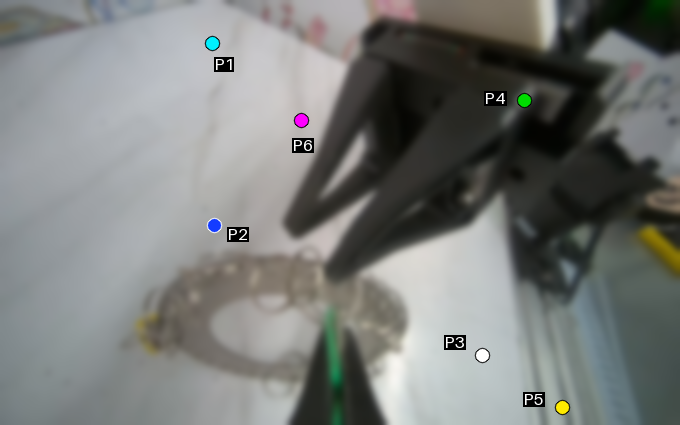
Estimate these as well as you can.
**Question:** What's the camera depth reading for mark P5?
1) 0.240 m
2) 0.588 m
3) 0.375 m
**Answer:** 1) 0.240 m

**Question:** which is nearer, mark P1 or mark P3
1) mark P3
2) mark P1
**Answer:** 1) mark P3

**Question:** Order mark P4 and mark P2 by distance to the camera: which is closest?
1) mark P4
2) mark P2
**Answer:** 1) mark P4

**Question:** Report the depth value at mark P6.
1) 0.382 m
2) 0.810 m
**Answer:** 1) 0.382 m

